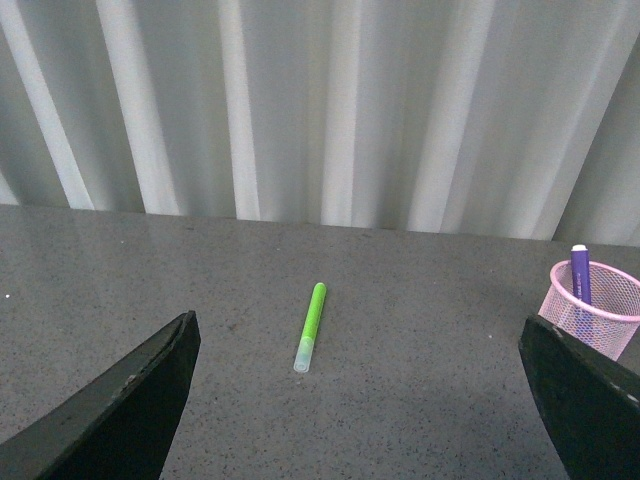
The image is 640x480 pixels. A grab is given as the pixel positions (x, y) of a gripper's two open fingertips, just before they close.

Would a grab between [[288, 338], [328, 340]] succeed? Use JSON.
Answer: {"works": true}

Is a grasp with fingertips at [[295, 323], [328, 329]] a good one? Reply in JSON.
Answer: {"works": true}

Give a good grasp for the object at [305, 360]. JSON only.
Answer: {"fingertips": [[296, 323], [327, 327]]}

